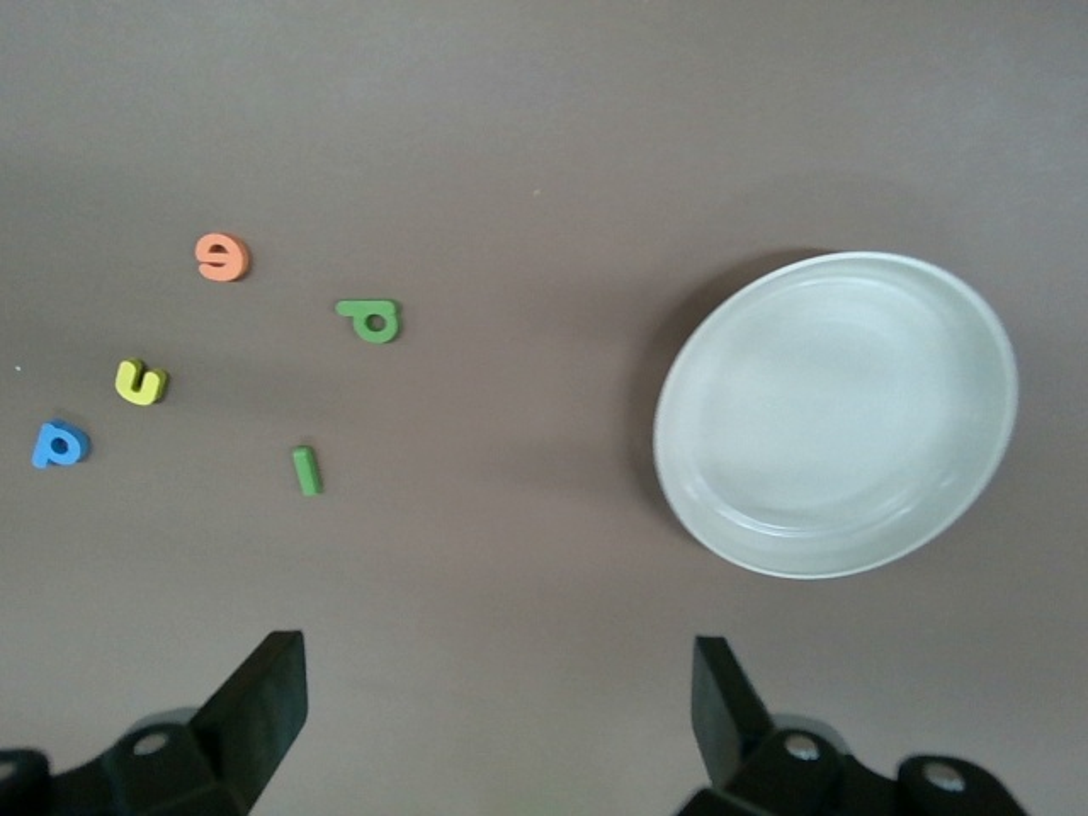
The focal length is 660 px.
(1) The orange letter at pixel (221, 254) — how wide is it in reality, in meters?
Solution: ~0.028 m
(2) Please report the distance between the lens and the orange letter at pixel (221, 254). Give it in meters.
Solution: ~0.353 m
